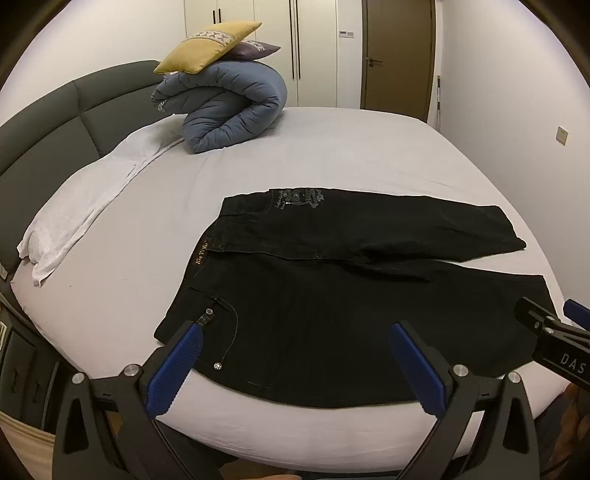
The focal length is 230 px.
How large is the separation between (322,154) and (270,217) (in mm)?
402

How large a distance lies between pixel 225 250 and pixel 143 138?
3.669ft

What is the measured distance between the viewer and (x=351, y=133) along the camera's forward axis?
0.888 m

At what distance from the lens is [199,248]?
0.413m

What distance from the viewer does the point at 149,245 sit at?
1.546 feet

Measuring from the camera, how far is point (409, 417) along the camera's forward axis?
199mm

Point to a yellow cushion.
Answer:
(210, 46)

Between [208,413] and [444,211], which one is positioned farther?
[444,211]

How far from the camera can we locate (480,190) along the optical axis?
555 mm

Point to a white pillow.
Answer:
[89, 207]

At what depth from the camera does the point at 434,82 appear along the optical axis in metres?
2.009

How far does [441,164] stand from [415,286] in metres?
0.630

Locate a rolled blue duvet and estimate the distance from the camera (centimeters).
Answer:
(229, 107), 79.5 centimeters

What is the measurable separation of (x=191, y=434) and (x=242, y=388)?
0.105 m

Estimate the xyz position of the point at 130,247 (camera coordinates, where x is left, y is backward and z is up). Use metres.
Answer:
(0.426, -0.474, 0.013)

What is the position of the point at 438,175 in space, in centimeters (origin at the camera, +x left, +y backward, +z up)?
(-48.1, -61.9, 25.9)

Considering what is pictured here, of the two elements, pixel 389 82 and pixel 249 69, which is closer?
pixel 249 69

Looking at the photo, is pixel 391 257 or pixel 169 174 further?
pixel 169 174

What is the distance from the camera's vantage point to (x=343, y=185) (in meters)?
0.574

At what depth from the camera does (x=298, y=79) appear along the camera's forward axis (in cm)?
216.9

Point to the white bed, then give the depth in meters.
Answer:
(350, 155), 0.713 meters

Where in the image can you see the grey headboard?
(55, 122)
